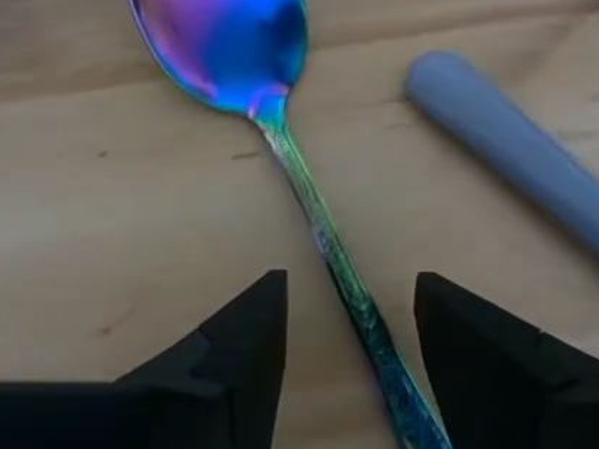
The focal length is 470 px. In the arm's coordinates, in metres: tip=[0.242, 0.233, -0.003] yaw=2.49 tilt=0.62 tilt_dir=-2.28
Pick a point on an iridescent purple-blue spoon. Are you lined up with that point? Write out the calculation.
Iridescent purple-blue spoon: at (223, 22)
Spot straight below the gripper: (358, 299)
Error right in the image ≈ -0.032 m
Error up in the image ≈ 0.061 m
Image right, in the arm's axes = (cos(yaw), sin(yaw)) = (cos(2.49), sin(2.49)) = (-0.795, 0.606)
Image up, in the arm's axes = (-sin(yaw), cos(yaw)) = (-0.606, -0.795)
Move = error right * image right + error up * image up = -0.032 * (-0.795, 0.606) + 0.061 * (-0.606, -0.795) = (-0.012, -0.068) m
Target = tip + move = (0.242, 0.233) + (-0.012, -0.068) = (0.230, 0.165) m
Length of the move = sqrt((-0.012)^2 + (-0.068)^2) = 0.069 m
Lined up (within 0.02 m)? 0.069 >= 0.02, so no
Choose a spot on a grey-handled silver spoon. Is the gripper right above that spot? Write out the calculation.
Grey-handled silver spoon: at (545, 182)
Spot straight below the gripper: (358, 299)
Error right in the image ≈ 0.045 m
Error up in the image ≈ 0.027 m
Image right, in the arm's axes = (cos(yaw), sin(yaw)) = (cos(2.49), sin(2.49)) = (-0.795, 0.606)
Image up, in the arm's axes = (-sin(yaw), cos(yaw)) = (-0.606, -0.795)
Move = error right * image right + error up * image up = 0.045 * (-0.795, 0.606) + 0.027 * (-0.606, -0.795) = (-0.052, 0.006) m
Target = tip + move = (0.242, 0.233) + (-0.052, 0.006) = (0.190, 0.239) m
Length of the move = sqrt((-0.052)^2 + 0.006^2) = 0.052 m
Lined up (within 0.02 m)? 0.052 >= 0.02, so no
